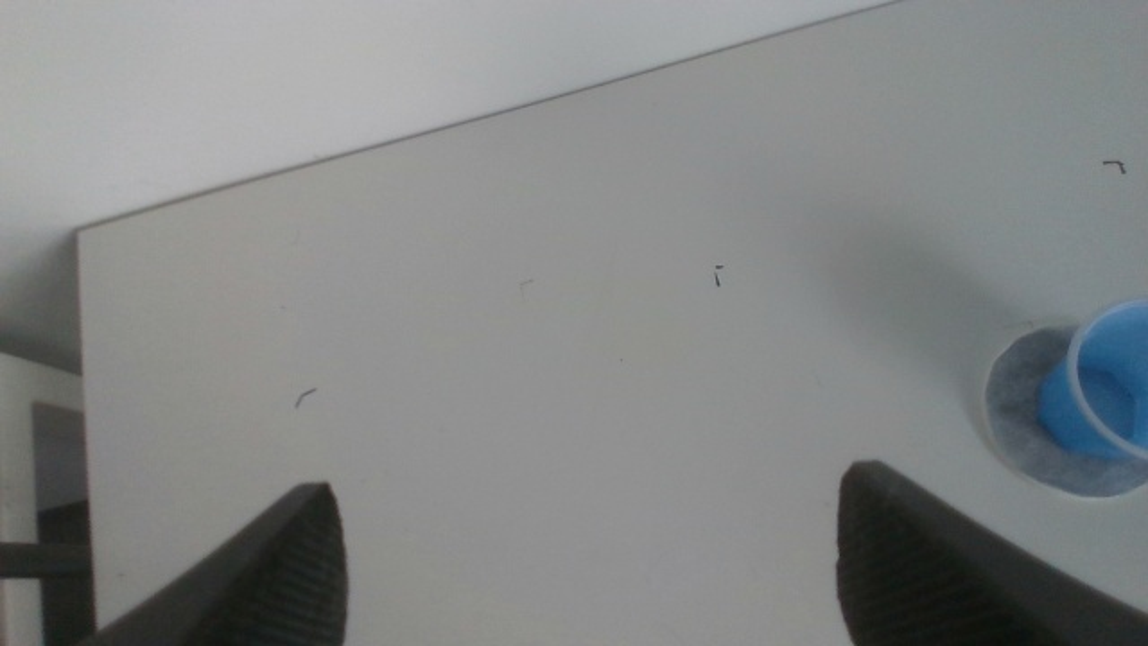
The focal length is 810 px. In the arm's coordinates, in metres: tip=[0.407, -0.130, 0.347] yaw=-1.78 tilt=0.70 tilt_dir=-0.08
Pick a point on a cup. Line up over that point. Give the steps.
Cup: pixel (1089, 420)
Spot straight below the gripper: (656, 579)
Error right in the image: about 0.192 m
Error up in the image: about 0.060 m
Image right, in the arm's axes = (cos(yaw), sin(yaw)) = (cos(-1.78), sin(-1.78)) = (-0.208, -0.978)
Image up, in the arm's axes = (-sin(yaw), cos(yaw)) = (0.978, -0.208)
Move = error right * image right + error up * image up = 0.192 * (-0.208, -0.978) + 0.060 * (0.978, -0.208) = (0.019, -0.200) m
New position = tip + move = (0.407, -0.130) + (0.019, -0.200) = (0.426, -0.330) m
Distance to move = sqrt(0.019^2 + (-0.200)^2) = 0.201 m
Already lined up (within 0.02 m)? 0.201 >= 0.02, so no
